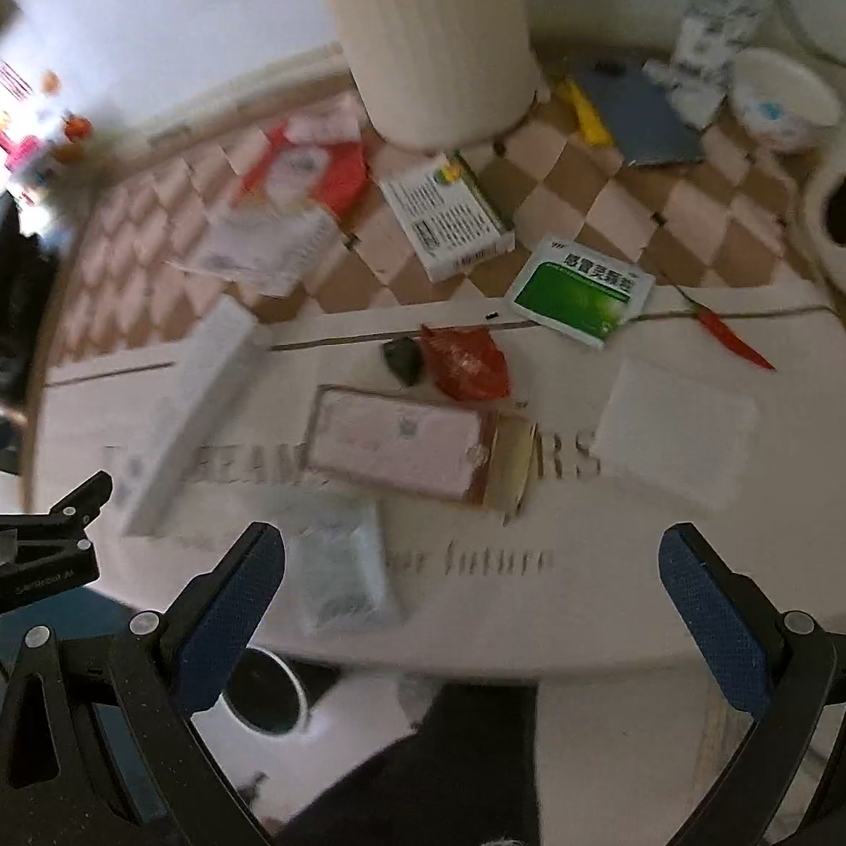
Looking at the green sachet, how wide is it? Use a full sentence.
Answer:
A gripper closing on the green sachet needs an opening of about 8.4 centimetres.
How wide should I open the fingers to get around the pink packet? Tell me briefly.
Answer:
In reality, the pink packet is 5.6 centimetres wide.
Report the point-to-point distance between the small bowl near (783,100) and the white utensil holder near (431,35). Use a full sentence.
Answer:
The Euclidean distance from the small bowl to the white utensil holder measures 29.7 centimetres.
Measure the medicine box near (445,214) to the red crumpled wrapper near (467,362), straight line. Use a full sentence.
Answer:
The red crumpled wrapper lies at a distance from the medicine box of about 11.8 centimetres.
What distance is the red crumpled wrapper from the camera at? Use a full sentence.
Answer:
Measured from the camera, the red crumpled wrapper is 26.9 centimetres away.
